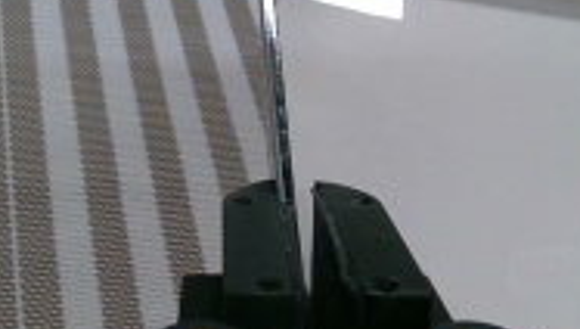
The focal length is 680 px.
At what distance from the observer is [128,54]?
25.9cm

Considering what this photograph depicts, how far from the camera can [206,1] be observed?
0.290 meters

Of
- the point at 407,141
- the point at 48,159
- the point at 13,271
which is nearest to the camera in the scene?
the point at 407,141

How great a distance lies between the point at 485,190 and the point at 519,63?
4.3 centimetres

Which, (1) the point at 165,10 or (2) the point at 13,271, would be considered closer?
(2) the point at 13,271

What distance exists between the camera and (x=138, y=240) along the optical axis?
21.2cm

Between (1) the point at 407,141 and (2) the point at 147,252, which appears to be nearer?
(1) the point at 407,141

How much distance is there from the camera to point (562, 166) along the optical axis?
0.160m

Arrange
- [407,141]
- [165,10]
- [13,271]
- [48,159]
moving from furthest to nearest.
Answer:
1. [165,10]
2. [48,159]
3. [13,271]
4. [407,141]

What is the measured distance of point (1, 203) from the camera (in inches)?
8.14

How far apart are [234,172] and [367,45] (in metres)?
0.097

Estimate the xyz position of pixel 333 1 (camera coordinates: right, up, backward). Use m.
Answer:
(0.009, 0.037, -0.156)

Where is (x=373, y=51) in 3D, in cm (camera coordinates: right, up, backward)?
(1.8, 2.5, -15.4)

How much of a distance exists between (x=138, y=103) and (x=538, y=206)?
0.488 feet

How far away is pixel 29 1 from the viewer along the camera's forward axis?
0.859ft

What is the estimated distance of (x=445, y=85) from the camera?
15.9cm

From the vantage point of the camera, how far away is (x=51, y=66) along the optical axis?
245mm

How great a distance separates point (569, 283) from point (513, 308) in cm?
1.5

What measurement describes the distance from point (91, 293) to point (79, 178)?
1.66 inches

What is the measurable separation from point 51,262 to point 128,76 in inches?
3.27

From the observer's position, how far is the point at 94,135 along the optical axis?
0.761ft

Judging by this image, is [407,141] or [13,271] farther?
[13,271]

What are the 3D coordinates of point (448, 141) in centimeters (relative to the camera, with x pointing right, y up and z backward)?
(3.4, 0.5, -15.0)
